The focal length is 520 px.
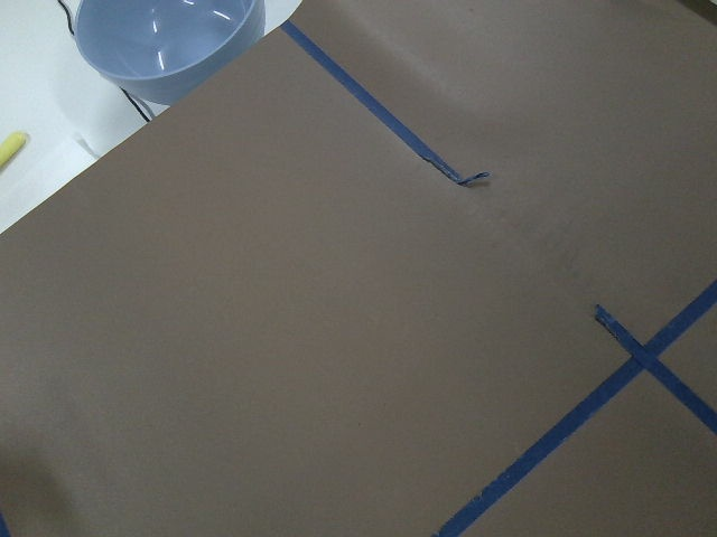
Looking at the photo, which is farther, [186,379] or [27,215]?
[27,215]

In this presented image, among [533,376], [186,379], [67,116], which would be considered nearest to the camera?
[533,376]

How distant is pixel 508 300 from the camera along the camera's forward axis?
35.1 centimetres

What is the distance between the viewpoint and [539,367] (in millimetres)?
333

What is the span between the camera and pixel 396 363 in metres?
0.350

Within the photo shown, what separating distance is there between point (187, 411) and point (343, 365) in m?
0.114

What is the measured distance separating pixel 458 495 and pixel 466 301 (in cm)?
12.3

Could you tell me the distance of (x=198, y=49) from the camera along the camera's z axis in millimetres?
561

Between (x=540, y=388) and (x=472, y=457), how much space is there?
2.39 inches

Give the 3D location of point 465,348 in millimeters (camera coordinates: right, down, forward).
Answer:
(70, 51, 345)

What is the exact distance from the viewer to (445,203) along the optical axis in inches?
15.11

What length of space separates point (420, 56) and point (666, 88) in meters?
0.188

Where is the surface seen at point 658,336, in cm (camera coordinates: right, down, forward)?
(18.8, 4.1, 32.7)

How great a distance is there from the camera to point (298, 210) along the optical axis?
40.3cm

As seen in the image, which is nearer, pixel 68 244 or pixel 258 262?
pixel 258 262

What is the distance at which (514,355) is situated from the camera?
338 millimetres

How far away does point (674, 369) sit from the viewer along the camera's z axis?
319 mm

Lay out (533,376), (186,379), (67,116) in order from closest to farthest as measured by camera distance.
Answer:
(533,376), (186,379), (67,116)

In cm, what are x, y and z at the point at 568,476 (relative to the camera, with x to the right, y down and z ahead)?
(12.4, 12.2, 30.9)

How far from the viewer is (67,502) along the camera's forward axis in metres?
0.355

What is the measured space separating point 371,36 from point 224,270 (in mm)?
238

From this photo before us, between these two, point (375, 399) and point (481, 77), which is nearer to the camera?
point (375, 399)

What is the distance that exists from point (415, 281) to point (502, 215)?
0.079 meters
